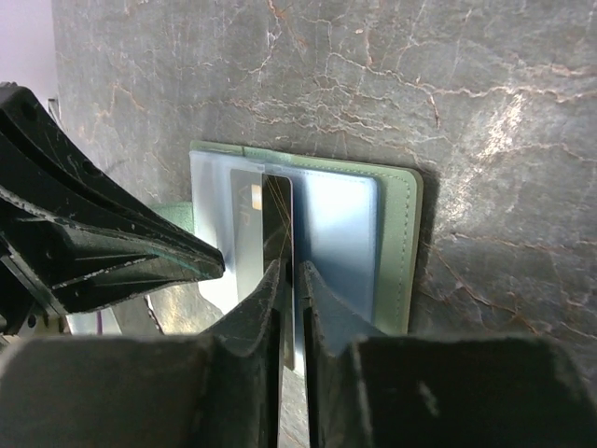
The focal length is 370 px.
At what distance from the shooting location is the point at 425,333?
0.406 ft

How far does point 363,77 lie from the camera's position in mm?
126

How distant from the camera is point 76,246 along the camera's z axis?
0.566 feet

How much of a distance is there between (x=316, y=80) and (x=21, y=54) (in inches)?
24.92

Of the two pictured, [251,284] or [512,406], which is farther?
[251,284]

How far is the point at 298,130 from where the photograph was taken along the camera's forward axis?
0.155m

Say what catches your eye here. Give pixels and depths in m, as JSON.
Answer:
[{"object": "card holder", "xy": [400, 232], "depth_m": 0.121}]

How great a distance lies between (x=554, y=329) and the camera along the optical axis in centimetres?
9.4

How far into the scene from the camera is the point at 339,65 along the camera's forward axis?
0.436 ft

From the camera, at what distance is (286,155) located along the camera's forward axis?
0.530 ft

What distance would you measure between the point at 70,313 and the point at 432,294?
0.171 m

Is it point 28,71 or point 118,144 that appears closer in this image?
point 118,144

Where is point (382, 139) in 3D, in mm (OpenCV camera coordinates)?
(29, -29, 124)

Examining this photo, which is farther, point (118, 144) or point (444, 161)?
point (118, 144)

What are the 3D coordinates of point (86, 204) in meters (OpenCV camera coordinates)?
(-0.092, -0.009, 0.159)

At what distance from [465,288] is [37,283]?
0.178 m

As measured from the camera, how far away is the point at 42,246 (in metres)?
0.164

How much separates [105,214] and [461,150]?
14.7cm
